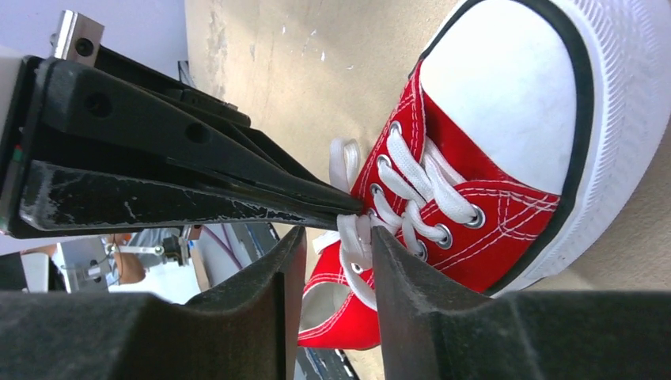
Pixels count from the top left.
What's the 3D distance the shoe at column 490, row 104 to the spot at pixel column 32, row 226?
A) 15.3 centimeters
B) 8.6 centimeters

A

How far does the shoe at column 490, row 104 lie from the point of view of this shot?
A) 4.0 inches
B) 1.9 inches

A

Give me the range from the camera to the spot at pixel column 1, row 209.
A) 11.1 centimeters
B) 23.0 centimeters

A

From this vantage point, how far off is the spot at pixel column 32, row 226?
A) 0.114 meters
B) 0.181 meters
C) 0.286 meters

A

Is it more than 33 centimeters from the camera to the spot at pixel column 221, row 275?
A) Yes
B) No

A

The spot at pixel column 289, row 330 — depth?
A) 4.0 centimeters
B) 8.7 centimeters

B

